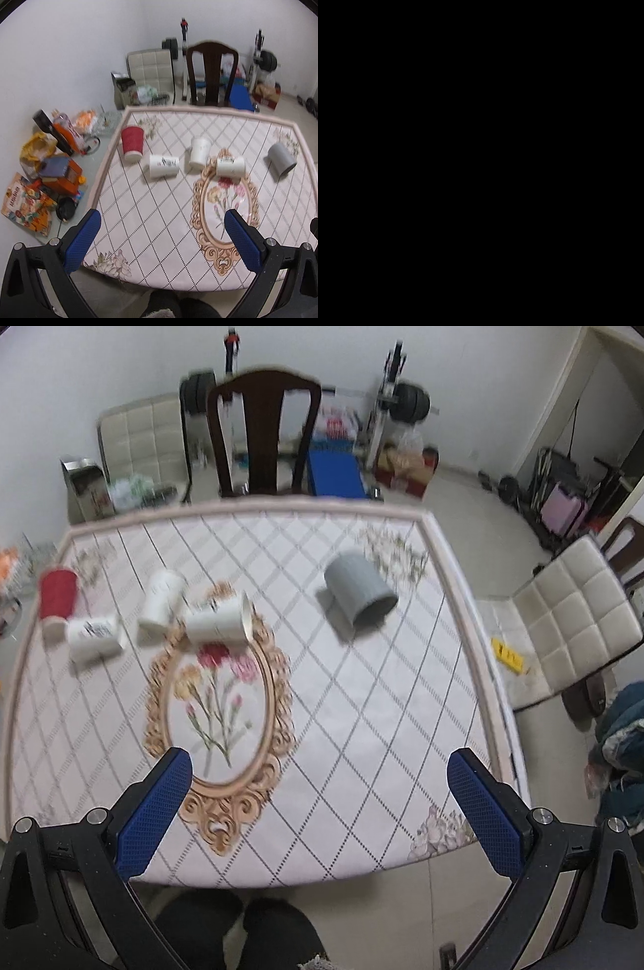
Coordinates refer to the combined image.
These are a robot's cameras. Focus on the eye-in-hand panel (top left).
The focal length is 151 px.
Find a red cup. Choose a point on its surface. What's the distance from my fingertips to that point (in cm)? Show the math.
Where the fingertips would meet: pixel (161, 205), depth ≈ 13.1 cm
Red cup: pixel (132, 143), depth ≈ 49.2 cm
Forward = object depth - fingertip depth = 49.2 - 13.1 = 36.1 cm
Right of the fingertips ≈ -9.8 cm
Down from the fingertips ≈ -11.0 cm
Total distance = √(forward² + right² + down²) = √(36.1² + (-9.8)² + (-11.0)²) = 39.0 cm
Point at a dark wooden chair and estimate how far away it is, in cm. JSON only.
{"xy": [212, 73], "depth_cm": 99.0}
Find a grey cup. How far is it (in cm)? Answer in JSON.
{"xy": [281, 158], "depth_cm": 38.6}
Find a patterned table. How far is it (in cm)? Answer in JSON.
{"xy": [160, 215], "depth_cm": 41.9}
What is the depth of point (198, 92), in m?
1.842
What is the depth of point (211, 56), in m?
0.882
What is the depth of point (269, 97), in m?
1.530
